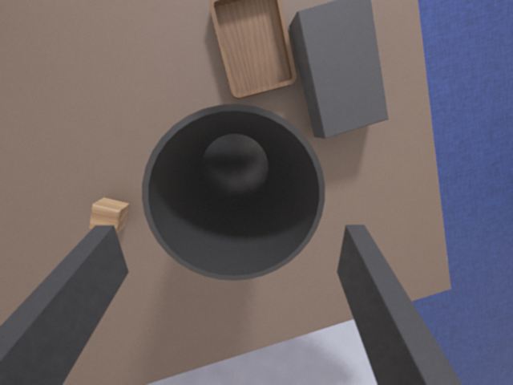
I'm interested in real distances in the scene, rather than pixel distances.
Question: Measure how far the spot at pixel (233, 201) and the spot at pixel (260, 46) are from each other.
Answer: ~5.1 in

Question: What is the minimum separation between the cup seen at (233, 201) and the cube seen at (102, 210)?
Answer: ~2.5 in

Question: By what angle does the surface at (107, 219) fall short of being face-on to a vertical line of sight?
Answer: ~0 deg

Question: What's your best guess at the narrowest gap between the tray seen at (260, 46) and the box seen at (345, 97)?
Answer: ~0.2 in

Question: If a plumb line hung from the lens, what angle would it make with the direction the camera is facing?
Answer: ~15 deg

